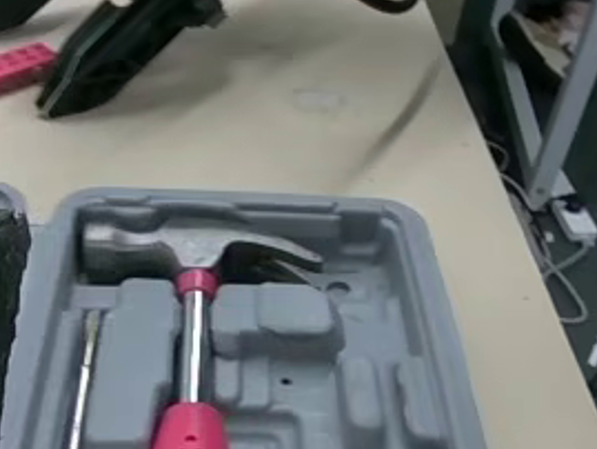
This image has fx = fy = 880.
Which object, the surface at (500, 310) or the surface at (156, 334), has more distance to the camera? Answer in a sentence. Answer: The surface at (500, 310) is further.
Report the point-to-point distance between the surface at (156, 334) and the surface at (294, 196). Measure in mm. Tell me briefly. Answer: Approximately 66 mm.
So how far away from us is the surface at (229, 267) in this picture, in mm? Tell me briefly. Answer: Roughly 268 mm from the viewpoint.
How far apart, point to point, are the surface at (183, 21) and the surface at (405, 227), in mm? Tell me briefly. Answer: Estimated: 153 mm.
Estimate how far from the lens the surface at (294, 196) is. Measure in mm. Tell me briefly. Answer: 277 mm or so.
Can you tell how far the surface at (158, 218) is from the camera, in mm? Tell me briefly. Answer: Roughly 269 mm.
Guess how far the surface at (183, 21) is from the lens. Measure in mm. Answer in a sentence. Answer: The surface at (183, 21) sits about 373 mm away.
